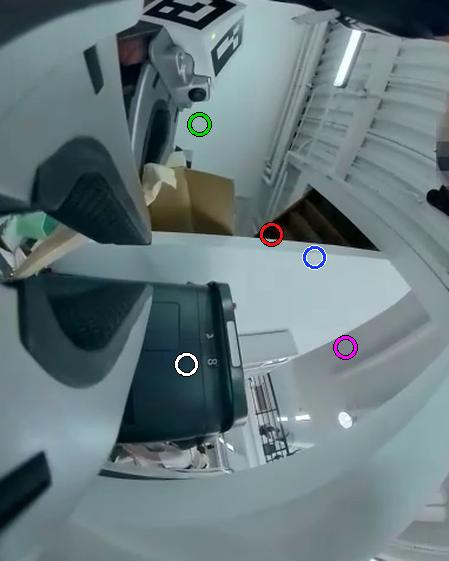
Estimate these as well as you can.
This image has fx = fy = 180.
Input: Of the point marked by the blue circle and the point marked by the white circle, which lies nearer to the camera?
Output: the point marked by the white circle
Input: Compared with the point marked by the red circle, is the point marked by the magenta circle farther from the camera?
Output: yes
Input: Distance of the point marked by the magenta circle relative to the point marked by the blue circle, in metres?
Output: approximately 4.15 m
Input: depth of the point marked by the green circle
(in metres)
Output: approximately 2.26 m
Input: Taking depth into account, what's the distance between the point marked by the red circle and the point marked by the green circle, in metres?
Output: approximately 2.18 m
